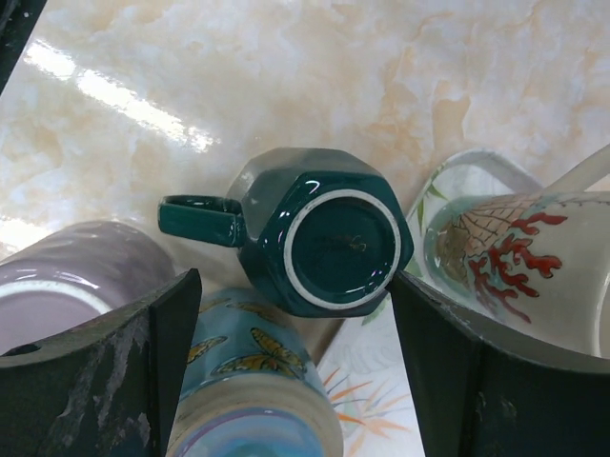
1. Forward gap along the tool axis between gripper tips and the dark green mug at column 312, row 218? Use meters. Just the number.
0.010
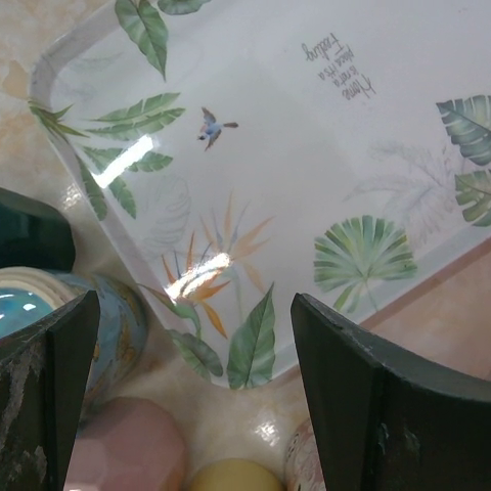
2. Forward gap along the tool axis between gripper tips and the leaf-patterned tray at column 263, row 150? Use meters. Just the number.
0.168
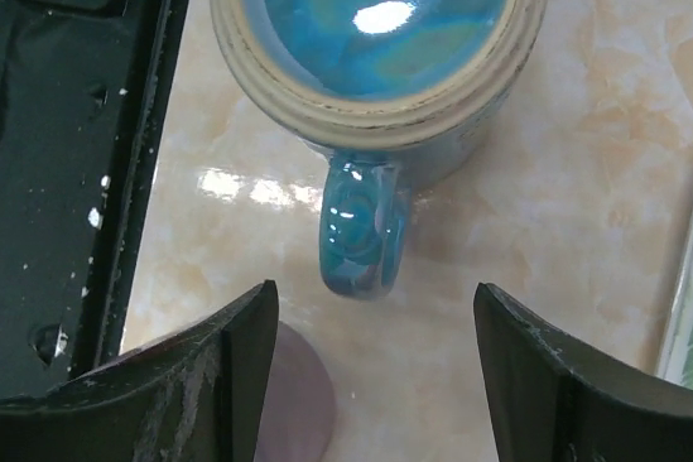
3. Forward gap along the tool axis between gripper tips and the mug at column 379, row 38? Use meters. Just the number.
0.029
